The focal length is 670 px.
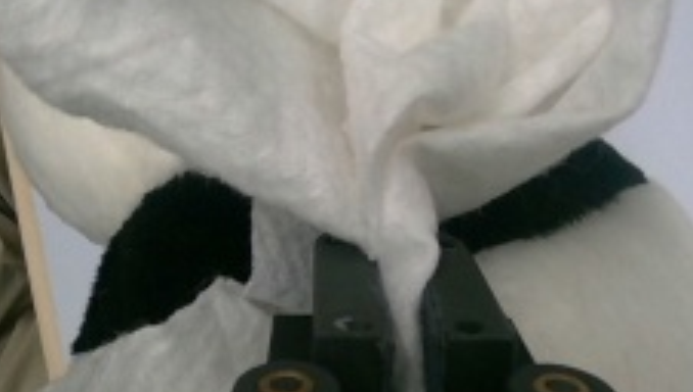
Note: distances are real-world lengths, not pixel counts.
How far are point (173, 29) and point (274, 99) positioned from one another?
0.020m

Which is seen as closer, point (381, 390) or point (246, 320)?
point (381, 390)

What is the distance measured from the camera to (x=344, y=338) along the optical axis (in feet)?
0.249

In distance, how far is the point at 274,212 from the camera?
0.367ft

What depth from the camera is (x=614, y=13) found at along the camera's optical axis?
10.5 cm

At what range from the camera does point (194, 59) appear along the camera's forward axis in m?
0.104

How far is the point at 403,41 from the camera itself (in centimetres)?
11.1

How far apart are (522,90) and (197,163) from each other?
5.2 cm

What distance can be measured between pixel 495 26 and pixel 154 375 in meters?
0.079

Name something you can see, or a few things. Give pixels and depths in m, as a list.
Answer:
- white wipe [314, 47]: 0.117 m

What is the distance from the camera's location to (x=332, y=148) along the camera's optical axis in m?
0.103

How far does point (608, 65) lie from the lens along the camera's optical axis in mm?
105

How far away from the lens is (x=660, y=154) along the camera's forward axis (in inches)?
9.16

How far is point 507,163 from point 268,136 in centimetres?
3.7

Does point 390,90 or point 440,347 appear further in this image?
point 390,90

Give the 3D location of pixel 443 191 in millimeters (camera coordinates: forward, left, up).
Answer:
(109, -15, 1)

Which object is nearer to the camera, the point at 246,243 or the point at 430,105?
the point at 430,105

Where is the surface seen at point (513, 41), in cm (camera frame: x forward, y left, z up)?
(10.9, -2.7, 2.5)
